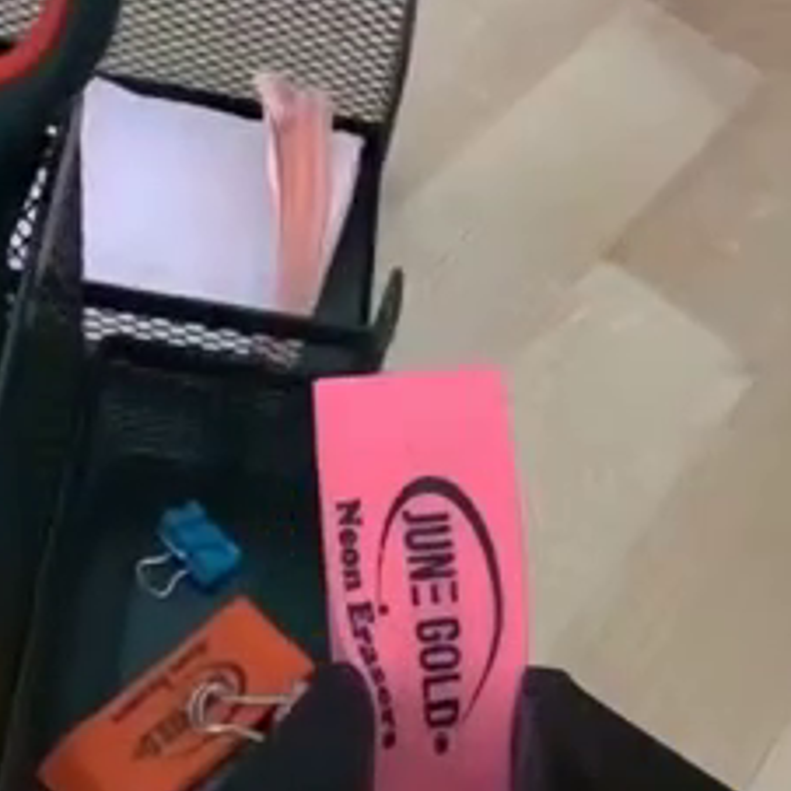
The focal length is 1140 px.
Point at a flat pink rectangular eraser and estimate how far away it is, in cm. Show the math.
Location: (421, 610)
Endpoints: (330, 634), (526, 621)
Size in pixels = √((526 − 330)² + (634 − 621)²) = 196 px
Physical size ≈ 1.9 cm
Distance = focal length × physical size ÷ size in pixels = 1140 × 1.9 ÷ 196 = 11.1 cm
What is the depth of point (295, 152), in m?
0.251
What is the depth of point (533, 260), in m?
0.286
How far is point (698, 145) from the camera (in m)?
0.317
